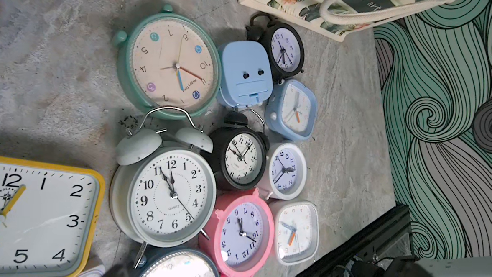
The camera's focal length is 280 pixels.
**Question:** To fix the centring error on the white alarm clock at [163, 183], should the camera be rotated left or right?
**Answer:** left

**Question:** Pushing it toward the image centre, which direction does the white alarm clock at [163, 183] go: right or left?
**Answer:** right

